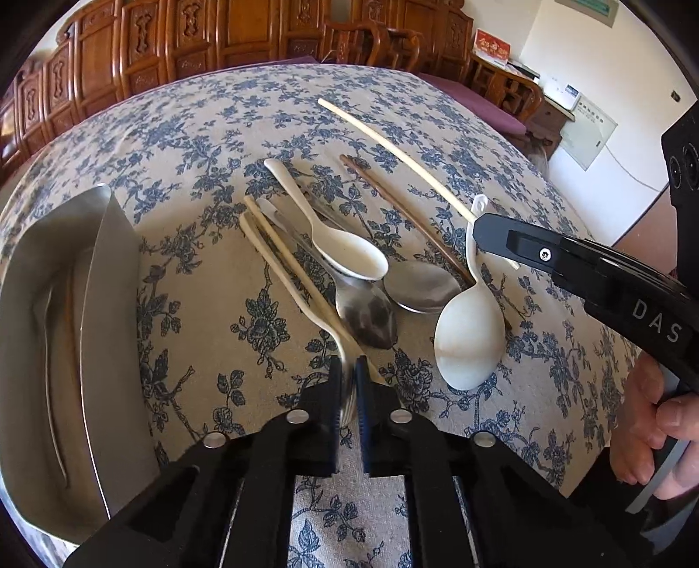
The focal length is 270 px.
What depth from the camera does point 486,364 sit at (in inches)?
5.26

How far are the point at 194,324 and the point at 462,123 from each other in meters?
0.47

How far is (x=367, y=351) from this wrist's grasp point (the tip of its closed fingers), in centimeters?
1.9

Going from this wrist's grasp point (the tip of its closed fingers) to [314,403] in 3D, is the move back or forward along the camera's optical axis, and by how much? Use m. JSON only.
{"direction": "back", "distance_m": 0.042}

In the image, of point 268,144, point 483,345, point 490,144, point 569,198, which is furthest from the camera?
point 569,198

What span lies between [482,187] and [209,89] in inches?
18.07

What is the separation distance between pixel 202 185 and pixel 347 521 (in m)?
0.26

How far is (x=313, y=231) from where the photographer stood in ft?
0.57

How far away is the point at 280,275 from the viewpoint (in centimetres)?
15.9

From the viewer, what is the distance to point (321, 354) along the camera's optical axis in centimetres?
14.0

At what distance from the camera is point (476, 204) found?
8.28 inches

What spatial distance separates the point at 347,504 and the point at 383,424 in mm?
67

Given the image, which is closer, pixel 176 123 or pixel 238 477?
pixel 238 477

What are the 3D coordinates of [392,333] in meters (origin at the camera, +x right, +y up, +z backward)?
(0.025, -0.021, -0.152)

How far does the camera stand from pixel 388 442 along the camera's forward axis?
72 mm

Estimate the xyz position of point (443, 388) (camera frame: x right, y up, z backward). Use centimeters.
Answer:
(5.4, -5.2, -14.1)

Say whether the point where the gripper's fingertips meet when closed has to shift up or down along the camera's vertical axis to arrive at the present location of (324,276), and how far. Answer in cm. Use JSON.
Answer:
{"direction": "up", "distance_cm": 4.8}

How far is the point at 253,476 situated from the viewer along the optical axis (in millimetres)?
53

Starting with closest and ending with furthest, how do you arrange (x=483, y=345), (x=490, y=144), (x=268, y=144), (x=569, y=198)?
(x=483, y=345) < (x=268, y=144) < (x=490, y=144) < (x=569, y=198)

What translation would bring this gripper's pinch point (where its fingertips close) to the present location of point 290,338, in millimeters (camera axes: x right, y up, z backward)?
(-31, 12, -11)

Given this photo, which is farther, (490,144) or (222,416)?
(490,144)

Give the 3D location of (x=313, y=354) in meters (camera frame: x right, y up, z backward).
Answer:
(-0.019, -0.030, -0.139)

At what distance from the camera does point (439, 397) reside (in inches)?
5.43

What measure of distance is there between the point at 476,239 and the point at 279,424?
0.379 feet

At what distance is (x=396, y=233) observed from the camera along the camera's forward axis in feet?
0.63

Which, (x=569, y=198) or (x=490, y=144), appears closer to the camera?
(x=490, y=144)

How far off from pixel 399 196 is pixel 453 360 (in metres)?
0.14
